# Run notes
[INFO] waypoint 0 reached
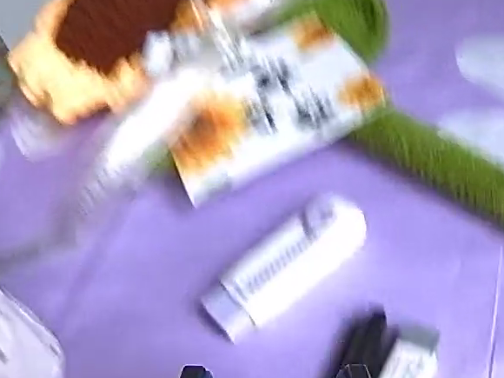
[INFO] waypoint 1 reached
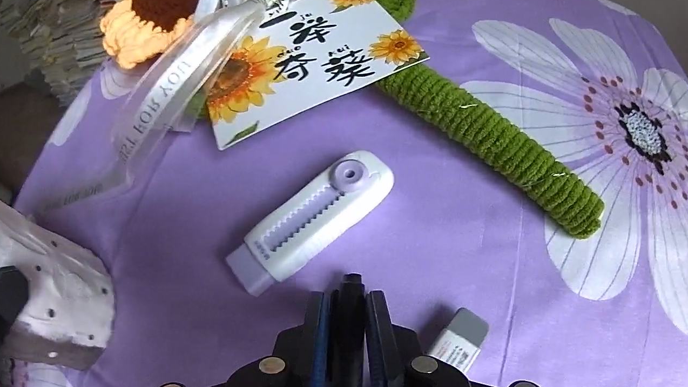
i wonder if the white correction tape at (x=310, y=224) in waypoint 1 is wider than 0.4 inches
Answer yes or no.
Yes
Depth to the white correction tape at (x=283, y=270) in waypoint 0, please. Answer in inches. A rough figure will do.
About 9 inches.
